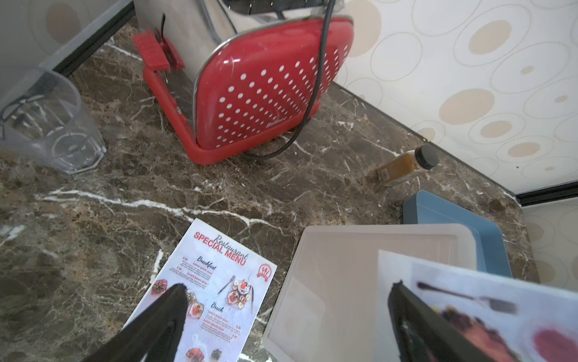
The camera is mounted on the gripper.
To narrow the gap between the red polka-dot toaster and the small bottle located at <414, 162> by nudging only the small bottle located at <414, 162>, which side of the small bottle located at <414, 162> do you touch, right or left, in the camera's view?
Right
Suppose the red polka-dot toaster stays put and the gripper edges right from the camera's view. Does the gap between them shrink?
No
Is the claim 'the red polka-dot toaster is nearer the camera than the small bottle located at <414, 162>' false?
No
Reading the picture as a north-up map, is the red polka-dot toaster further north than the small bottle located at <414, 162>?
Yes
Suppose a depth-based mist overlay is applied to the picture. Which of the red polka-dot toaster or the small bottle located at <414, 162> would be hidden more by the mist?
The small bottle
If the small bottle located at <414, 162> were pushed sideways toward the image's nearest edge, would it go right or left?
Right
